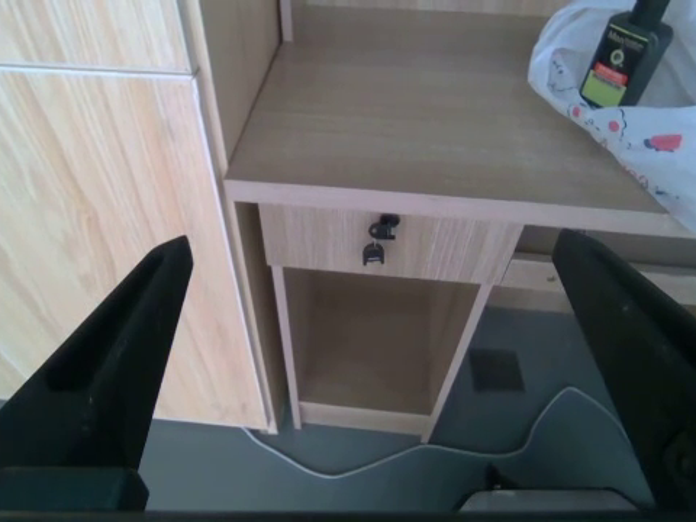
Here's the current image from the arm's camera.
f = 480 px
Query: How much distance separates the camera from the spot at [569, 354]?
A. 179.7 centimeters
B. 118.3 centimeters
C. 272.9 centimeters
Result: B
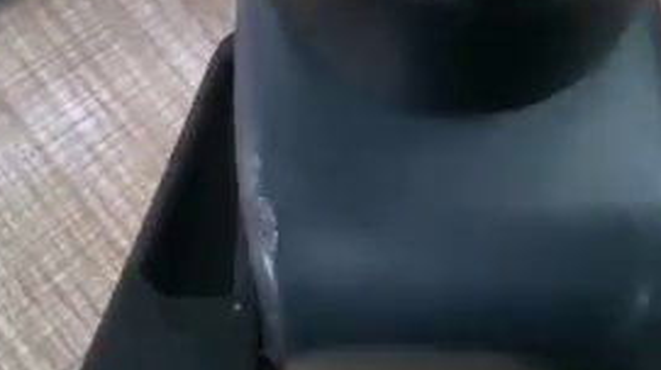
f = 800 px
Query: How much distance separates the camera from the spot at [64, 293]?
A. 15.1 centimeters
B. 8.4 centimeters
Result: A
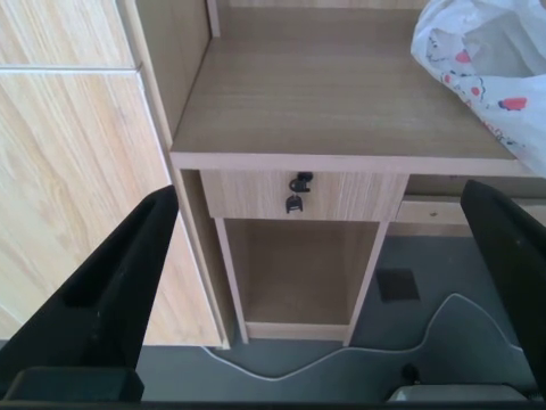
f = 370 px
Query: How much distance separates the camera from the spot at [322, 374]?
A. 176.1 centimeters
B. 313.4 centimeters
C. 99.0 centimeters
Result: C
